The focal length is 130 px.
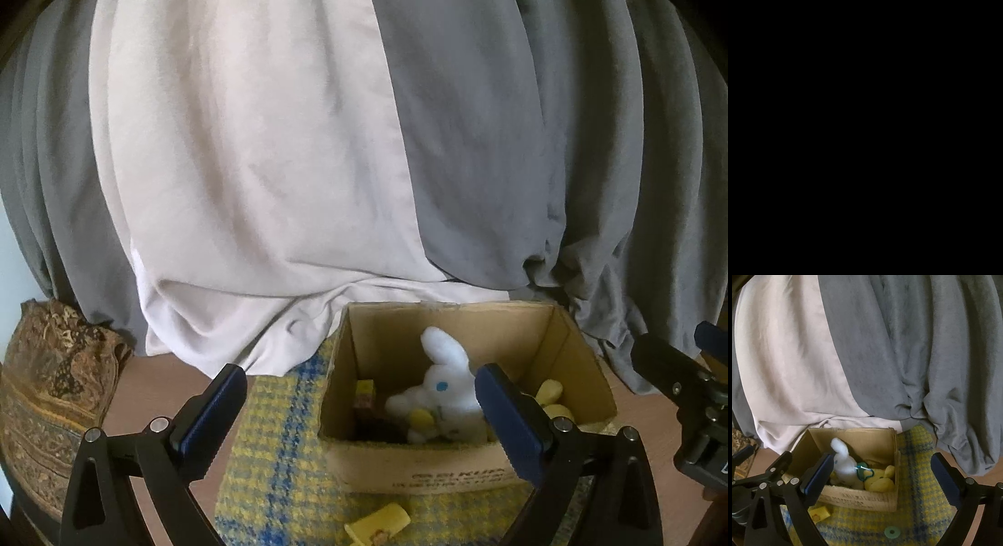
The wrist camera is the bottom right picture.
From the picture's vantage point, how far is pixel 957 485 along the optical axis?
0.183 ft

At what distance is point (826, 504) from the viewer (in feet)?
0.880

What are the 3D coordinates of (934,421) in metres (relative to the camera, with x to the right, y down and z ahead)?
(0.205, 0.033, 0.361)

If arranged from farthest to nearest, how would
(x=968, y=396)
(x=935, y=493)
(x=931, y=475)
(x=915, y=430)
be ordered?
1. (x=915, y=430)
2. (x=968, y=396)
3. (x=931, y=475)
4. (x=935, y=493)

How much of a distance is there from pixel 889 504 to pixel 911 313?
44.1cm

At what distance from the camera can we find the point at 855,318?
0.249 meters

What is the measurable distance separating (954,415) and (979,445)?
13.1 cm

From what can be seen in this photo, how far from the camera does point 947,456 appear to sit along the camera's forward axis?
1.115 feet

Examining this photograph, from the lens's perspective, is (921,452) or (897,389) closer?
(897,389)

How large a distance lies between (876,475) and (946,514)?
0.674 ft

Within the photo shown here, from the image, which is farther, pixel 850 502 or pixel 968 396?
pixel 968 396

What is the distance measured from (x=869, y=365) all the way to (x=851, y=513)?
37.6 centimetres

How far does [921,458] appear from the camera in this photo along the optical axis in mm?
352

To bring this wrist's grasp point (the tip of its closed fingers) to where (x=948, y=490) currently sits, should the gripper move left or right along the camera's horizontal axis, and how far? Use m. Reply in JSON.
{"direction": "right", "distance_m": 0.040}

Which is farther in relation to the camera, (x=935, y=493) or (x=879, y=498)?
(x=935, y=493)

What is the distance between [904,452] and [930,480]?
130 mm

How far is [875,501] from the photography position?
176 millimetres

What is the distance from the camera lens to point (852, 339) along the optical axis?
0.951 feet

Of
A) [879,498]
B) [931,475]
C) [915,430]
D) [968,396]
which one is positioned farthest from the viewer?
[915,430]

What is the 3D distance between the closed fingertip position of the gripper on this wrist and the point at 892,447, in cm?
18.6

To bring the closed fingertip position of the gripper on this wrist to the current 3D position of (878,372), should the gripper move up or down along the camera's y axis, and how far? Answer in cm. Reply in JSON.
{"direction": "up", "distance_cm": 14.0}

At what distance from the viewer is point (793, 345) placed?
27.6 cm

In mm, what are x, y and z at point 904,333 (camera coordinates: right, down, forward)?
(87, -198, 275)

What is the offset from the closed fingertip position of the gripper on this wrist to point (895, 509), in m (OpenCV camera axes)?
(0.041, 0.174, 0.092)

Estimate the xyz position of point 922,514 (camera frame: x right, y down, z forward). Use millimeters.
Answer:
(121, 243, 208)

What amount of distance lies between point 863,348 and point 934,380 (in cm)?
18.3

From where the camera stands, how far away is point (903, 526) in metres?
0.194
